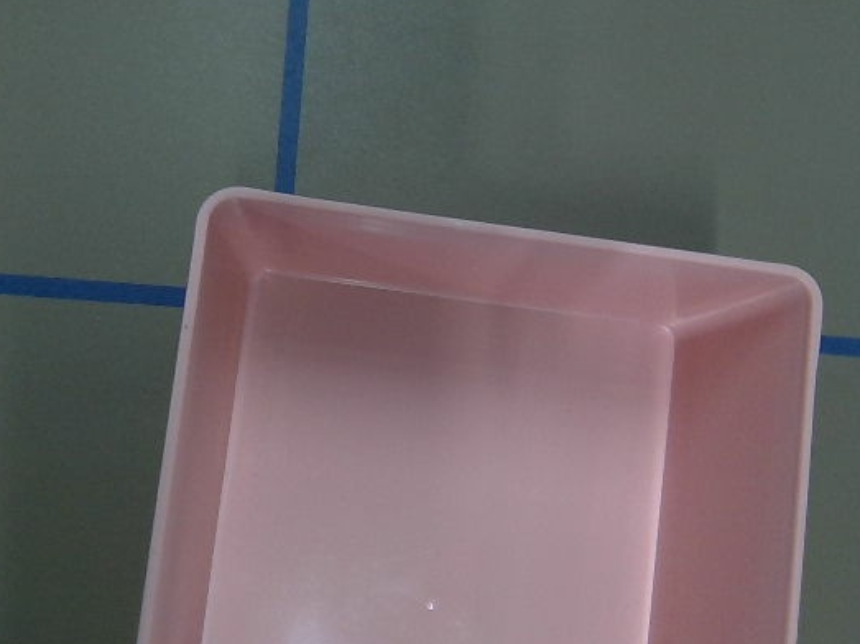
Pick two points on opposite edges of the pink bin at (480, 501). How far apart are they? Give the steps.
Actual size ≈ 24.9 cm
Opposite edges: (161, 475), (799, 555)
Apparent size = √((799 - 161)² + (555 - 475)²) = 643 px
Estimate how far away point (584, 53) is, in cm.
40.6
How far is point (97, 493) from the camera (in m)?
0.372
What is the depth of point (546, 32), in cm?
40.5
